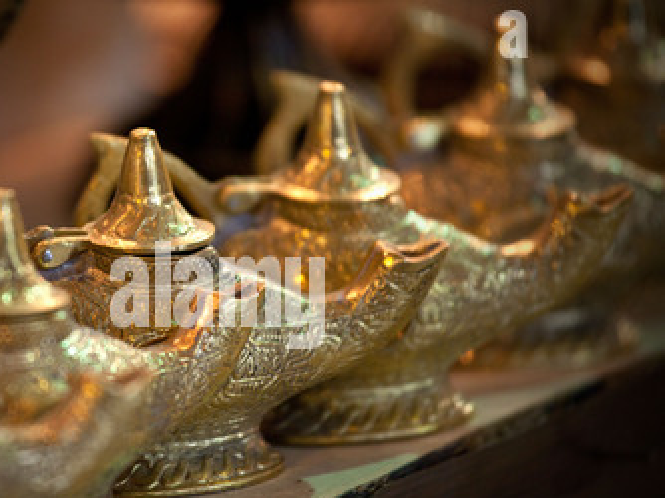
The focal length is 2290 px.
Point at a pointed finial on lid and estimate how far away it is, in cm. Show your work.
Position in the image: (148, 208)
Opposite edges: (130, 136), (154, 251)
Apparent span = sqrt((154 - 130)^2 + (251 - 136)^2) = 117 px
Actual span ≈ 3.0 cm
Depth = focal length * actual span / apparent span = 2290 * 3.0 / 117 = 58.7 cm
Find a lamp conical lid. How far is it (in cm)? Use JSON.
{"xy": [0, 267], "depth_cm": 53.2}
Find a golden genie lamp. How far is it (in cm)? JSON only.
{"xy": [263, 345], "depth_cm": 58.9}
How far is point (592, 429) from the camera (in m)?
0.709
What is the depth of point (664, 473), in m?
0.742
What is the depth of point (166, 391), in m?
0.560
